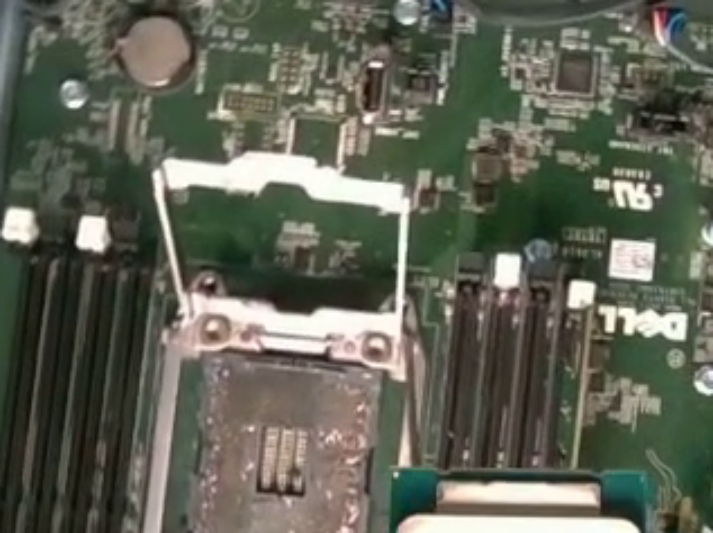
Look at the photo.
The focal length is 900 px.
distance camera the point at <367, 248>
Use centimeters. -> Roughly 26.4 centimetres
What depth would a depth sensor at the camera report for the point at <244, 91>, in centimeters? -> Roughly 26.7 centimetres
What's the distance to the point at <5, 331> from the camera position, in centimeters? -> Roughly 27.1 centimetres
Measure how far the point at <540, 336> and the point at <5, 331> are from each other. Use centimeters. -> Roughly 15.4 centimetres
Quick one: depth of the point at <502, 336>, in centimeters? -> Roughly 25.5 centimetres
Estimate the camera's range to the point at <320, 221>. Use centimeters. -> Roughly 26.5 centimetres
